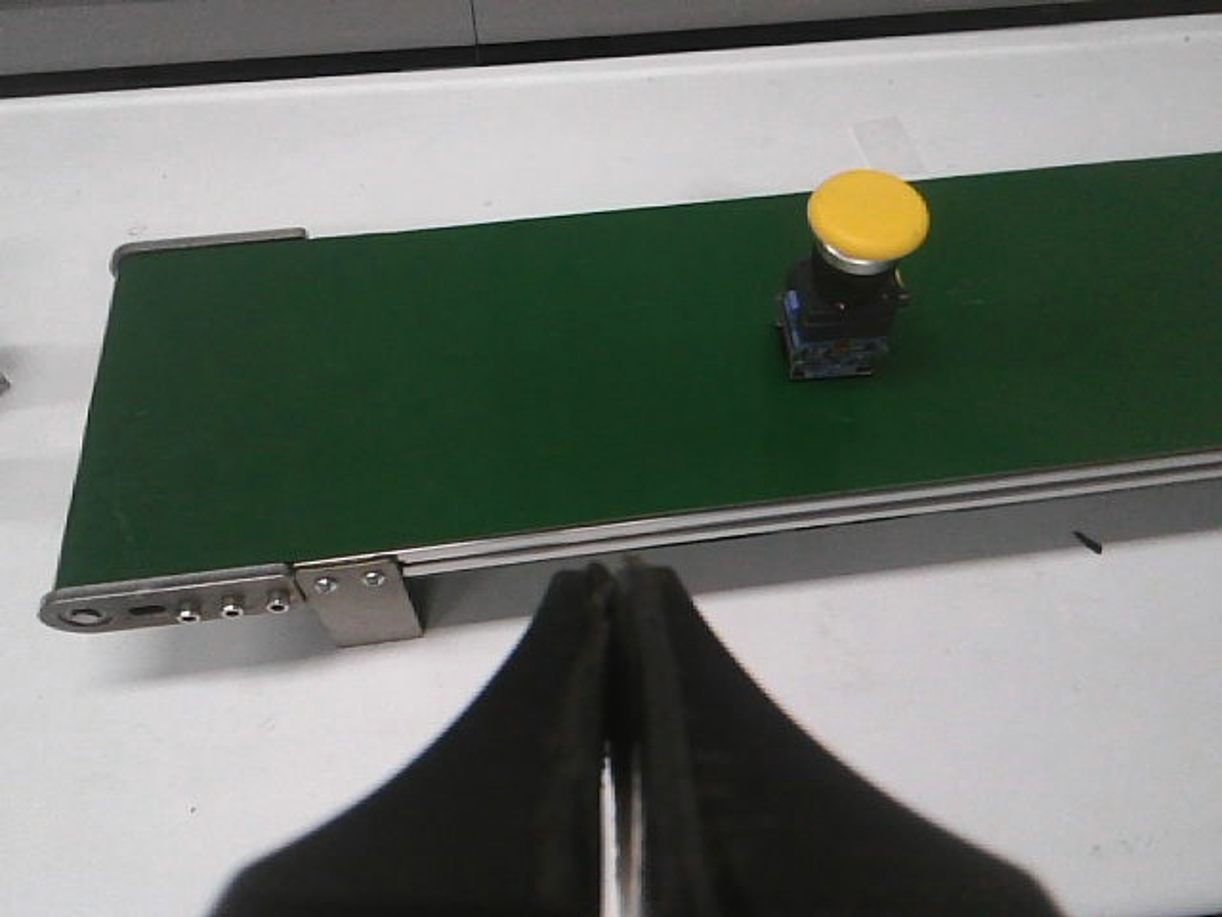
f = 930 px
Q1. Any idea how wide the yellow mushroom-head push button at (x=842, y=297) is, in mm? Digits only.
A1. 40

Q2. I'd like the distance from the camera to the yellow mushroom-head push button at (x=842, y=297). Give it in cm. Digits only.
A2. 31.8

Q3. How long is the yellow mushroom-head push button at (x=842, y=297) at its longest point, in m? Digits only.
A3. 0.078

